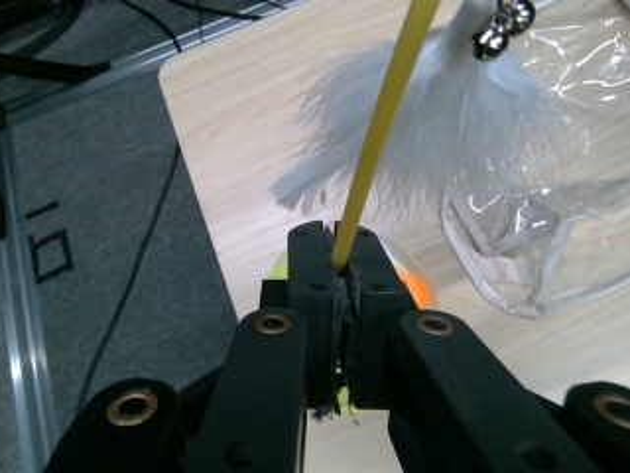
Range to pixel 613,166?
38.4 cm.

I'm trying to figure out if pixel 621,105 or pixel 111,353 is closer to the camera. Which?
Pixel 621,105.

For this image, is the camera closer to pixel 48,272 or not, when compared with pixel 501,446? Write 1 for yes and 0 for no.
0

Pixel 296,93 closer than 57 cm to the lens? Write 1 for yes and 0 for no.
1

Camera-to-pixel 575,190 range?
38.1 cm.

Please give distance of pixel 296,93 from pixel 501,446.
42.2 cm.

